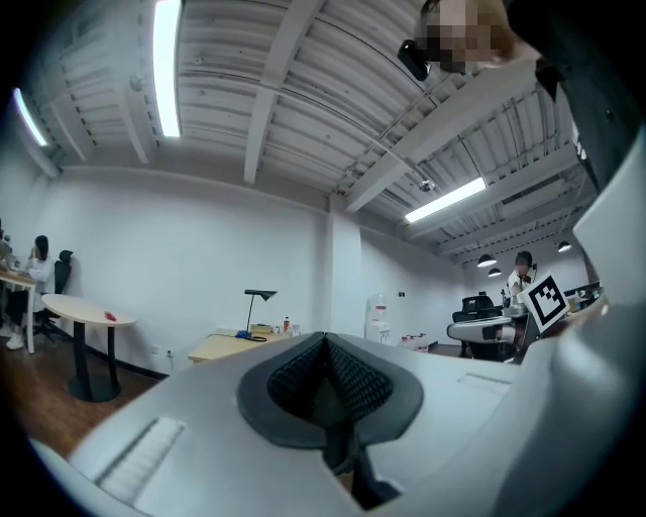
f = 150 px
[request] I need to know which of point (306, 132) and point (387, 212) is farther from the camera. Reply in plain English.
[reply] Point (387, 212) sits farther back.
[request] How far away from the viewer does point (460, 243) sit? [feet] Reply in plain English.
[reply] About 11.9 feet.
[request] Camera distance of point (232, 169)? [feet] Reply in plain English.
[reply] It's 6.5 feet away.
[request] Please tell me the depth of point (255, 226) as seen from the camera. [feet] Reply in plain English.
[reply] Its depth is about 6.7 feet.
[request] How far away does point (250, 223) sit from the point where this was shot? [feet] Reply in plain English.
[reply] Its depth is about 6.6 feet.
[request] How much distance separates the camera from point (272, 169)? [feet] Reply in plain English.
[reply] Roughly 7.2 feet.
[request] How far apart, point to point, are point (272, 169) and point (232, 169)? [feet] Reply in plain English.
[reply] 2.1 feet or so.
